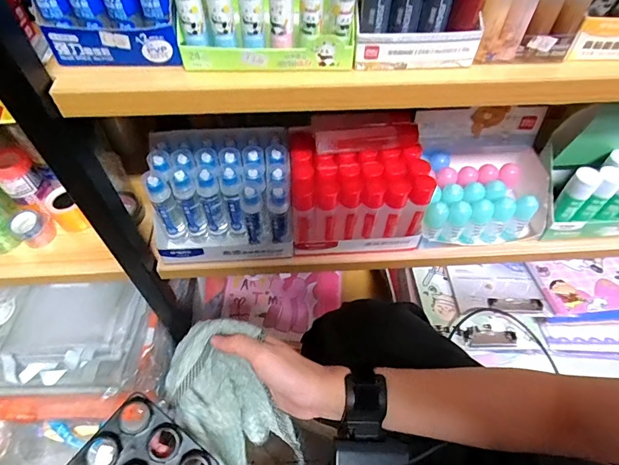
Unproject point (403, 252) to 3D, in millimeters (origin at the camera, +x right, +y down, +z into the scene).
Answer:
(132, 29, 561)

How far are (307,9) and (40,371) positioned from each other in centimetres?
61.6

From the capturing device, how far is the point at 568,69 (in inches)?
14.28

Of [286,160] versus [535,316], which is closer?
[286,160]

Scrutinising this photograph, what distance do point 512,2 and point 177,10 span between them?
260 mm

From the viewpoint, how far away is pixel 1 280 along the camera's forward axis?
21.31 inches

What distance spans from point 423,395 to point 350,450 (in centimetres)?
7.6

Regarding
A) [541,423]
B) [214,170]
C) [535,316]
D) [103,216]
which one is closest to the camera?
[541,423]

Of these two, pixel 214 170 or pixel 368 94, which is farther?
pixel 214 170

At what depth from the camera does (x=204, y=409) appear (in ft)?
1.135

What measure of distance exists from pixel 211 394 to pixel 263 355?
6.9cm

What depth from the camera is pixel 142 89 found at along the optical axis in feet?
1.079

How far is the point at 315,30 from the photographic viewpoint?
1.040 ft

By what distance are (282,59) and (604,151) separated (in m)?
0.465

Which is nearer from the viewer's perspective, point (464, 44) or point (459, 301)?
point (464, 44)

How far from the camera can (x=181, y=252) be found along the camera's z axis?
526 millimetres

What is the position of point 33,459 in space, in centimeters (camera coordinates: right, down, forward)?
(-49.9, 41.1, 72.0)

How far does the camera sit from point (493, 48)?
338mm

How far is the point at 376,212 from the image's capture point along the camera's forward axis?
49.2 centimetres

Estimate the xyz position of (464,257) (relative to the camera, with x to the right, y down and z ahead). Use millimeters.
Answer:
(221, 35, 566)

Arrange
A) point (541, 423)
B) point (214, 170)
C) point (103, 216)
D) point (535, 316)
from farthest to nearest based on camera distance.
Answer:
point (535, 316) → point (214, 170) → point (103, 216) → point (541, 423)

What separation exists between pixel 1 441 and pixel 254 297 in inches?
19.36

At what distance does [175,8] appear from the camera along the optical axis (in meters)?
0.306
